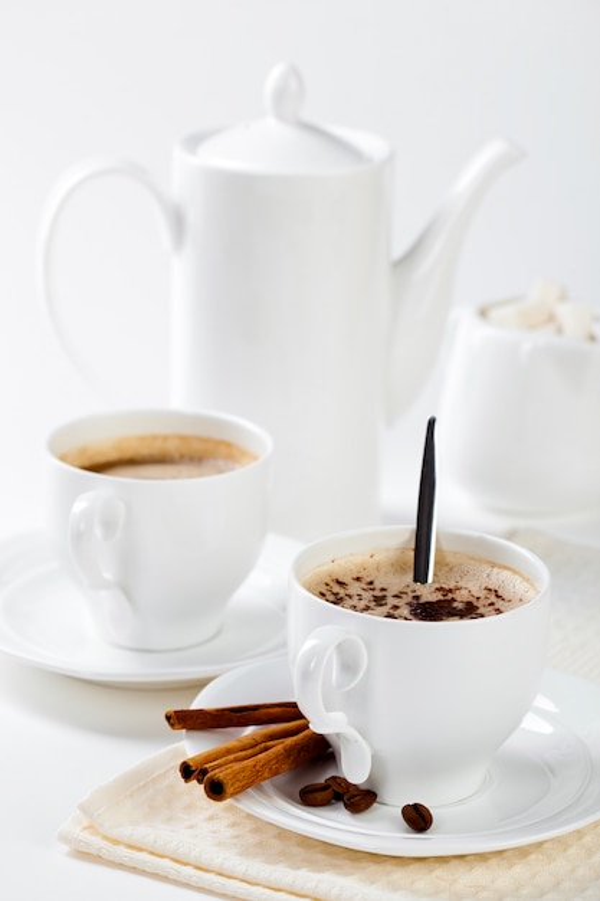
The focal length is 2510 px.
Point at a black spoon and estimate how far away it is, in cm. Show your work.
Location: (426, 511)
Edge pixels: (422, 583), (432, 416)
Apparent span = sqrt((432 - 422)^2 + (583 - 416)^2) = 167 px
True span: about 5.8 cm
Distance = focal length * true span / apparent span = 2510 * 5.8 / 167 = 87.2 cm
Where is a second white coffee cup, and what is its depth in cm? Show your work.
Location: (158, 528)
Edge pixels: (150, 649), (164, 410)
Apparent span = sqrt((164 - 150)^2 + (649 - 410)^2) = 239 px
True span: about 9.0 cm
Distance = focal length * true span / apparent span = 2510 * 9.0 / 239 = 94.5 cm
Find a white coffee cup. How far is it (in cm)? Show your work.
Location: (416, 674)
Edge pixels: (292, 662), (537, 685)
Apparent span = sqrt((537 - 292)^2 + (685 - 662)^2) = 246 px
True span: about 8.0 cm
Distance = focal length * true span / apparent span = 2510 * 8.0 / 246 = 81.6 cm
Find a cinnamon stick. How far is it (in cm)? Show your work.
Location: (233, 716)
Edge pixels: (167, 720), (300, 711)
Apparent span = sqrt((300 - 167)^2 + (720 - 711)^2) = 133 px
True span: about 4.6 cm
Distance = focal length * true span / apparent span = 2510 * 4.6 / 133 = 86.8 cm
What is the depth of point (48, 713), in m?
0.935
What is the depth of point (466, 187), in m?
1.124
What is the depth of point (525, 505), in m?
1.149
